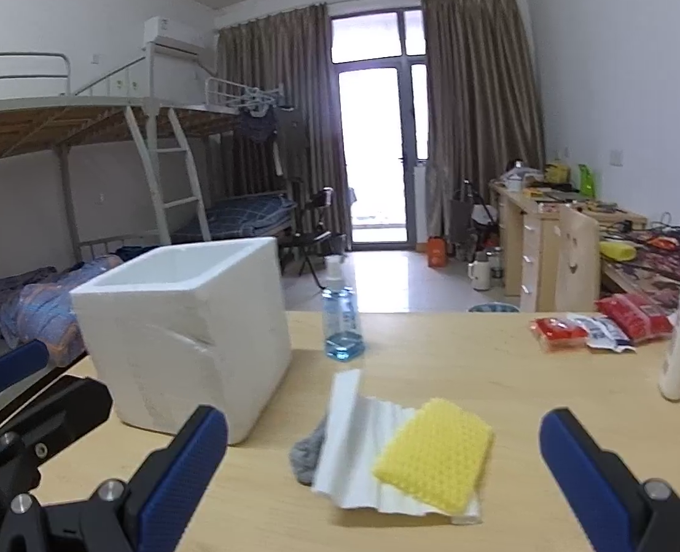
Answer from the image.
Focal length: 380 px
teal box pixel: Not in view
blue spray bottle position in the image: <343, 314>
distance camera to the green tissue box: Not visible
distance from camera to pixel <643, 279>: 23.6 inches
Euclidean distance pixel <388, 361> to pixel <640, 99>: 69.2 inches
yellow sponge visible: Yes
